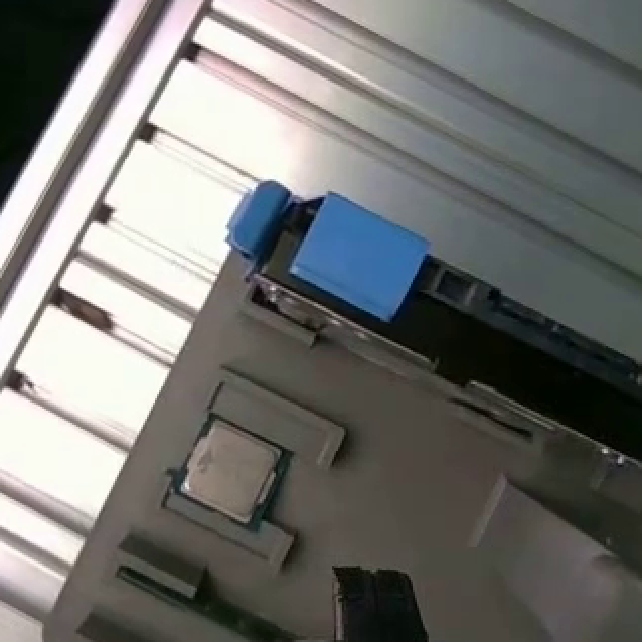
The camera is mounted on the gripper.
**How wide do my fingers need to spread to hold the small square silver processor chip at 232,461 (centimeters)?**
3.4 cm.

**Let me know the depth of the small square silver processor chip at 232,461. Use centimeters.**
31.9 cm.

